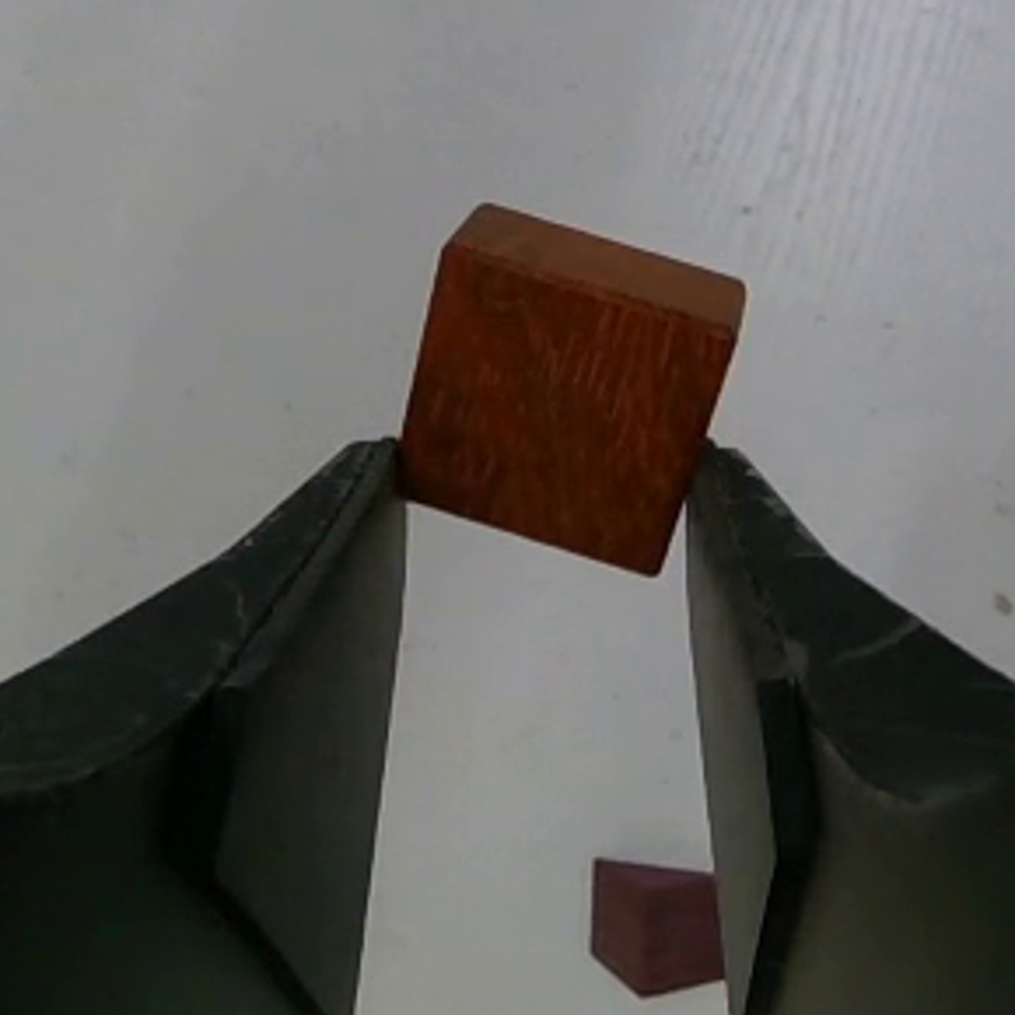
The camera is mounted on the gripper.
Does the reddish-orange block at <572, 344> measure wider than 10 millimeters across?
yes
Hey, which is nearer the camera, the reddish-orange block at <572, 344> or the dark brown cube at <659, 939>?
the reddish-orange block
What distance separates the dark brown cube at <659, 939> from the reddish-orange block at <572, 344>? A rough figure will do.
~292 millimeters
